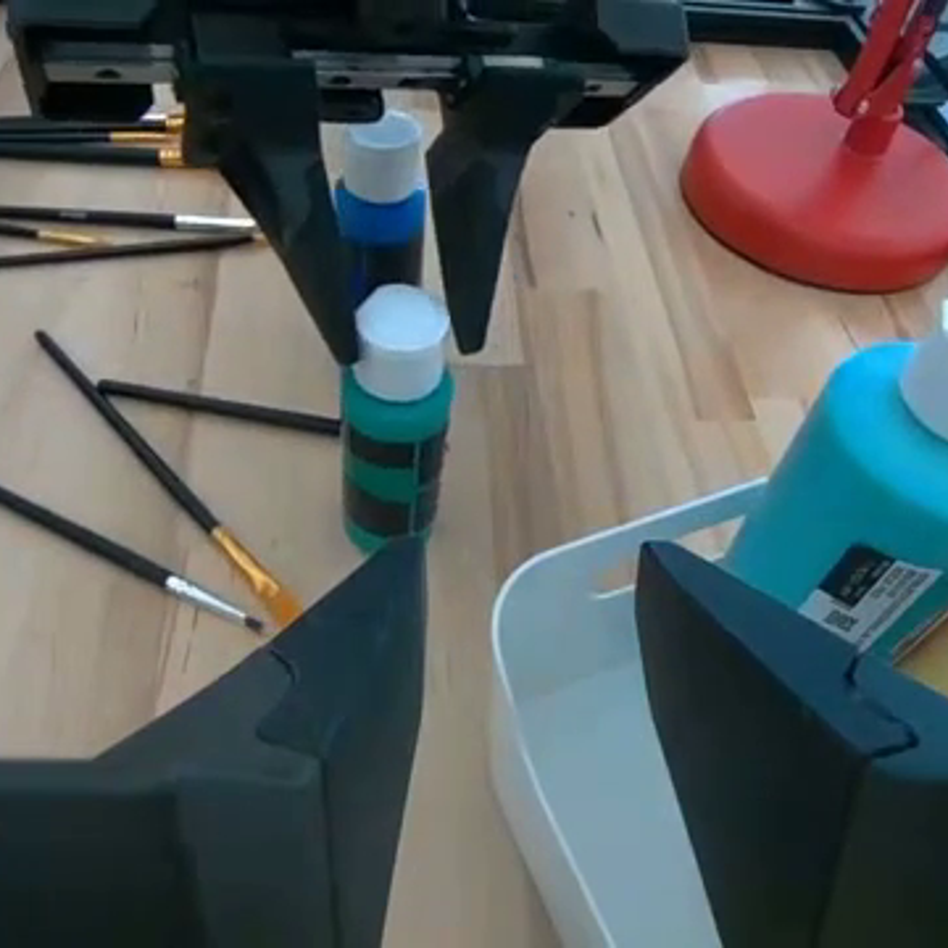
Query: The tall teal bottle near 925,472 sits on which side of the fingers, left or right? Use a full sentence.
Result: Relative to the gripper, the tall teal bottle near 925,472 is on the right.
Query: how far forward must the claw go to be level with the small blue bottle near 380,188
Give it in cm. Use a full sentence.
Result: The remaining forward travel before the fingers are even with the small blue bottle near 380,188 is 21.7 centimeters.
Query: Tell me which way, left or right, the TCP should go for the small blue bottle near 380,188. Use a full sentence.
Result: To bring the tool in line with the small blue bottle near 380,188, nudge it left.
Query: How far away along the pointing direction is the tall teal bottle near 925,472 from the gripper fingertips, in cm? Use a full sentence.
Result: The forward offset of the tall teal bottle near 925,472 from the gripper's fingertips along the gripper's axis is 6.1 centimeters.
Query: Do the fingers need to come up or go down in the wrist cam's view to aim at the small blue bottle near 380,188? Use a full sentence.
Result: To aim directly at the small blue bottle near 380,188, the end effector must shift, in its own camera frame, up.
